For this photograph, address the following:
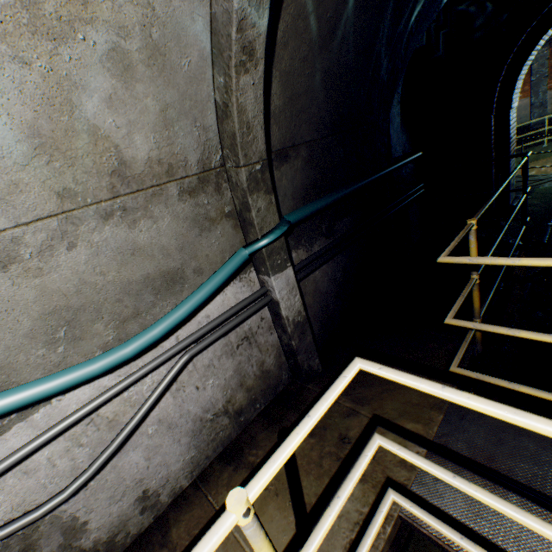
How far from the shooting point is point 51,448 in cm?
165

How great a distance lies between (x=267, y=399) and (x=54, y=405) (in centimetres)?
177

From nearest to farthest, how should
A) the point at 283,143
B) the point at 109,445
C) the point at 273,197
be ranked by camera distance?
1. the point at 109,445
2. the point at 273,197
3. the point at 283,143

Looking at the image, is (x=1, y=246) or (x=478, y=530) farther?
(x=478, y=530)

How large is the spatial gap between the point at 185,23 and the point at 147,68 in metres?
0.34

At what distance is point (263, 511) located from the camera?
6.34 feet

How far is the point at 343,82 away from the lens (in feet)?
9.20

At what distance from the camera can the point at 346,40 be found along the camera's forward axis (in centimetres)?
253

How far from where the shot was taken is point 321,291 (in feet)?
10.6

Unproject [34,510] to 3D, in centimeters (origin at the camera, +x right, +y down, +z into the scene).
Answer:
(-137, 132, 156)

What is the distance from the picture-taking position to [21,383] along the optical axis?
1529mm

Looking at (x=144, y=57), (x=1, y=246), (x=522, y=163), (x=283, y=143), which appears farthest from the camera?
(x=522, y=163)

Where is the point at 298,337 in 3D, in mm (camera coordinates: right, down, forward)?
(226, 609, 2725)

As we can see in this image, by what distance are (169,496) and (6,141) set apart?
8.40 feet

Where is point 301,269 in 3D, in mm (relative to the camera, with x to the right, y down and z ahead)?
(275, -70, 2982)

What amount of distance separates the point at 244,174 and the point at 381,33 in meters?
2.31

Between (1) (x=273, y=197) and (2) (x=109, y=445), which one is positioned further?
(1) (x=273, y=197)

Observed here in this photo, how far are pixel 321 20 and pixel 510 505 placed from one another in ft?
10.3

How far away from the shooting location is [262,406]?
9.09ft

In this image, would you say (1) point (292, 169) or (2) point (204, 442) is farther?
(1) point (292, 169)

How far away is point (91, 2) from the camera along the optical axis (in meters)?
1.24

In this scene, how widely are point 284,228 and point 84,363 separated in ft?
5.41

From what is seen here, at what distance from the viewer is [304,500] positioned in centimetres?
192
